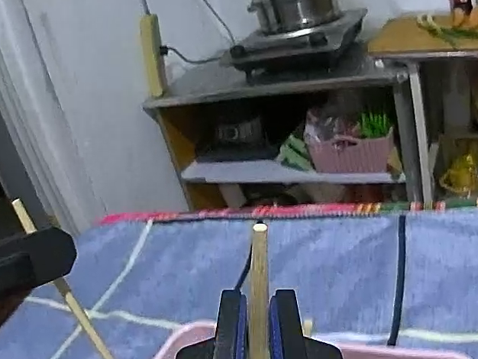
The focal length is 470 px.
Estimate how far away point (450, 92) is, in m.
1.265
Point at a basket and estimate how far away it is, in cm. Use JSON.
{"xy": [342, 155], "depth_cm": 117.6}
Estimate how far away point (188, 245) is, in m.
0.540
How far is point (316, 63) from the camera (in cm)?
110.8
